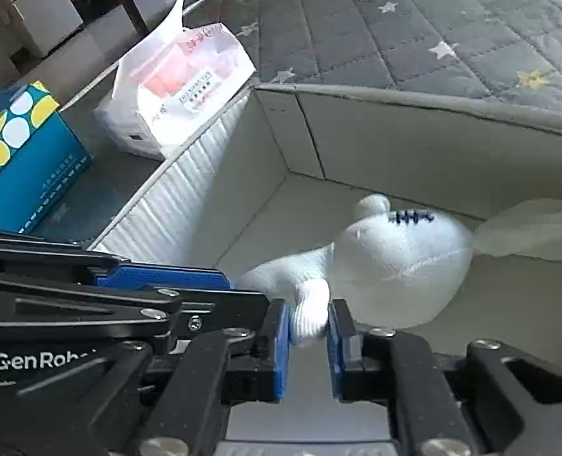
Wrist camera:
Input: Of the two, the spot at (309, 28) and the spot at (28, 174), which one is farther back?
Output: the spot at (309, 28)
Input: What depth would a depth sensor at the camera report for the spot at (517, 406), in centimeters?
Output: approximately 6.4 cm
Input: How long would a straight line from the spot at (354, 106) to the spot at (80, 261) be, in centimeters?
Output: approximately 14.6 cm
